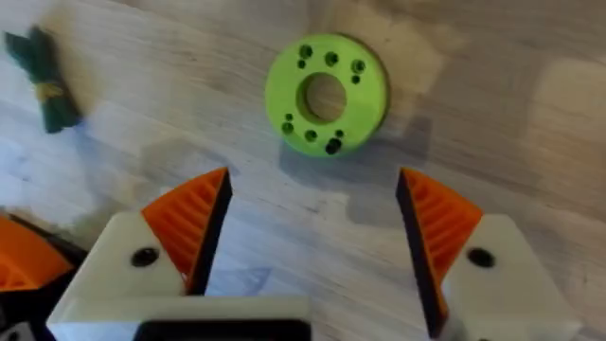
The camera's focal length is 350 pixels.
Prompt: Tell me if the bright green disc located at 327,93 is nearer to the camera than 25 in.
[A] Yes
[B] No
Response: [A]

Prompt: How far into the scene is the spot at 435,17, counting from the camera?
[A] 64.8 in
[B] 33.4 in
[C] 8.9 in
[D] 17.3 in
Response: [C]

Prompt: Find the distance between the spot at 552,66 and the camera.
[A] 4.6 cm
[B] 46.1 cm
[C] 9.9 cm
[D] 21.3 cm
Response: [D]

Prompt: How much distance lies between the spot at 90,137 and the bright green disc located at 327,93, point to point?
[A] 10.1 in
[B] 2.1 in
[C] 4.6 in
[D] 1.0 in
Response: [A]

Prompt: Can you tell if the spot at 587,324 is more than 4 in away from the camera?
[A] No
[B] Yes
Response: [B]

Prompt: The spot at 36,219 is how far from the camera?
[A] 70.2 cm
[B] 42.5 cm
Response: [B]

